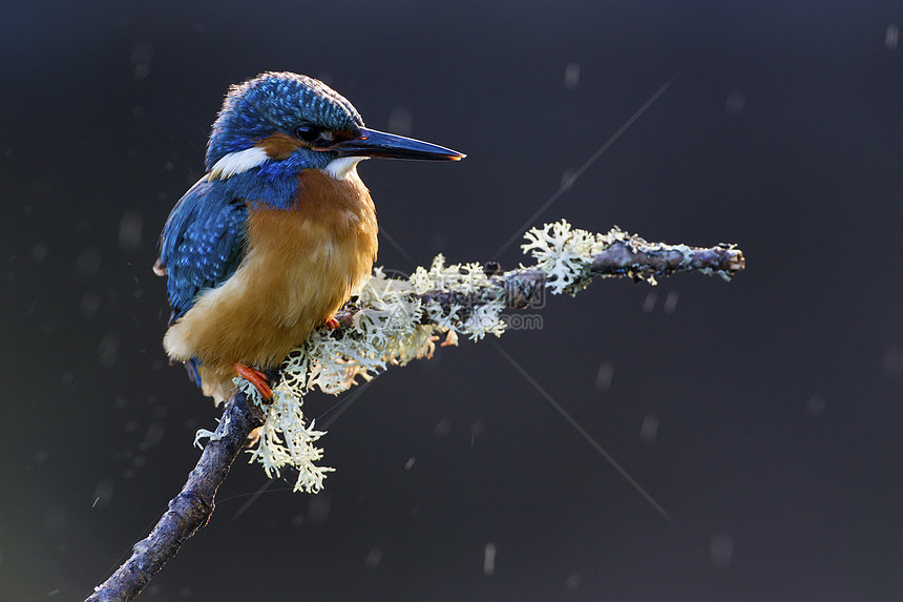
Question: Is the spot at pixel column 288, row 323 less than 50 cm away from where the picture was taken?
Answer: yes

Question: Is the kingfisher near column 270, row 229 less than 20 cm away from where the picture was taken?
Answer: no

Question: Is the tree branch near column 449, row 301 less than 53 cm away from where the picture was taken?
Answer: yes

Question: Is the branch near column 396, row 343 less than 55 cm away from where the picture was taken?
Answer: yes

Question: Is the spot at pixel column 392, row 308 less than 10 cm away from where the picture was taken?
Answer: no

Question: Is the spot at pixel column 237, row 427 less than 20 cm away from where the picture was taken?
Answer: no

